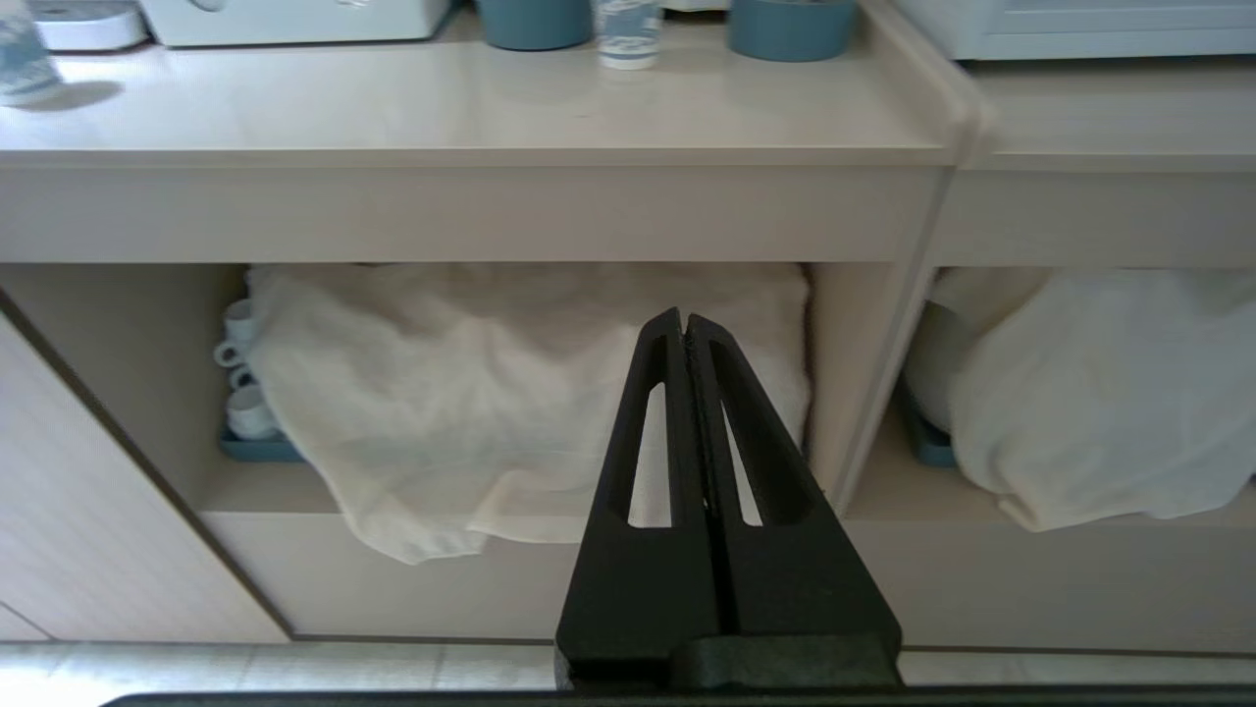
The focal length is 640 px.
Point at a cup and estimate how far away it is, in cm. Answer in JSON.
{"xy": [250, 418], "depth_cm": 83.6}
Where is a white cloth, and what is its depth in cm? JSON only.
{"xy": [443, 369], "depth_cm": 76.9}
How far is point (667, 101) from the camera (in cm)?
52.6
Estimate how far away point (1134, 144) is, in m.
0.465
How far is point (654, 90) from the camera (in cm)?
54.6
